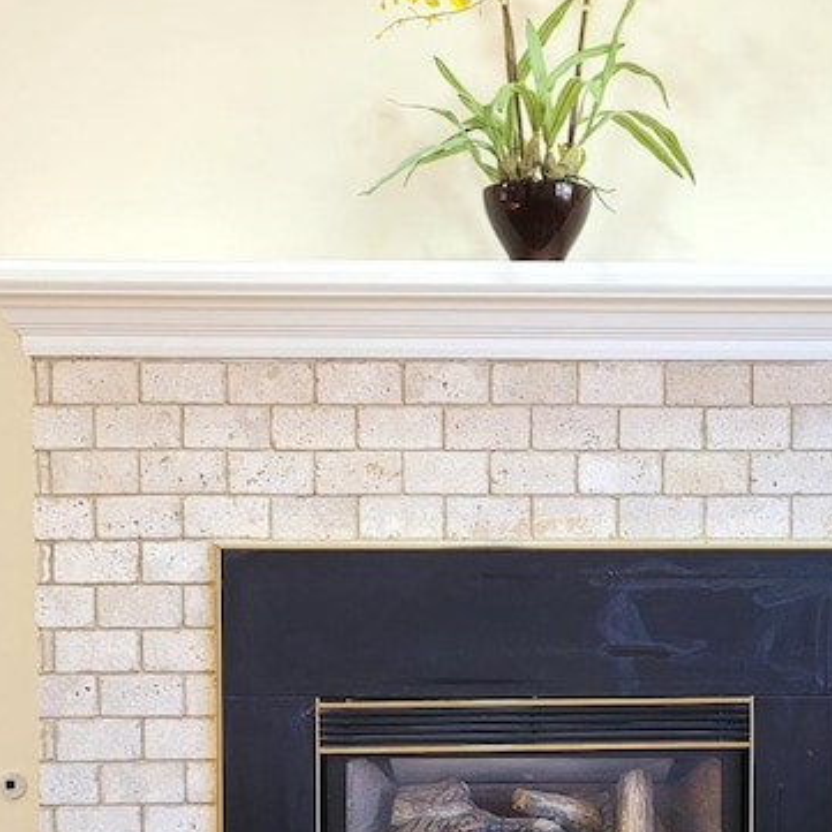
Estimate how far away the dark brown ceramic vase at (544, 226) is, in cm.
266.0
